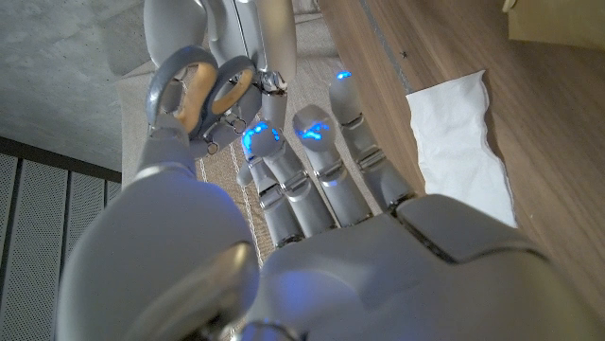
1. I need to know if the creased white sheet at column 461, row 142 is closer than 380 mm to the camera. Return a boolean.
True
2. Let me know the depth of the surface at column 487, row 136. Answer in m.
Roughly 0.211 m.
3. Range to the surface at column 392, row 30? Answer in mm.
Roughly 325 mm.
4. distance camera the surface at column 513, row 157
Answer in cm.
Roughly 19.1 cm.
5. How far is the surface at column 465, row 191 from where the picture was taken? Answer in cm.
Roughly 25.5 cm.
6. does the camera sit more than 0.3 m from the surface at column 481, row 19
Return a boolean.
False
